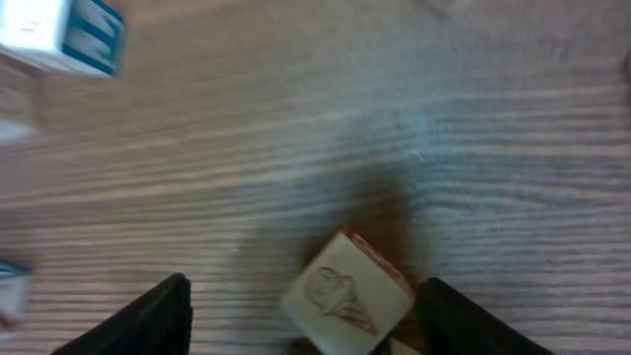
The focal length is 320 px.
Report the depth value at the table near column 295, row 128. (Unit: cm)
13.3 cm

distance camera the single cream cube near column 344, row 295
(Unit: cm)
9.3 cm

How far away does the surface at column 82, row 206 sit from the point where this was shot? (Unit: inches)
5.9 in

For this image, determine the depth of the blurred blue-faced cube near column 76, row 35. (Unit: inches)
5.3 in

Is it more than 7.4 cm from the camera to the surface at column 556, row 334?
Yes

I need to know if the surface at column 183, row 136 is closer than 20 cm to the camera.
Yes

